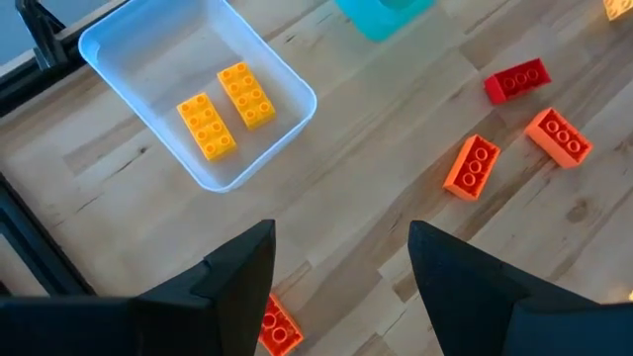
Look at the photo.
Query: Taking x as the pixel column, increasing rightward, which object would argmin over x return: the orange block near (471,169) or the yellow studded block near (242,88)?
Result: The yellow studded block.
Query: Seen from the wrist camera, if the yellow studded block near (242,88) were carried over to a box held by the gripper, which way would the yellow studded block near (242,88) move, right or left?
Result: Right.
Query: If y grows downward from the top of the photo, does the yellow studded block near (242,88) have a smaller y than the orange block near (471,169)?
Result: Yes.
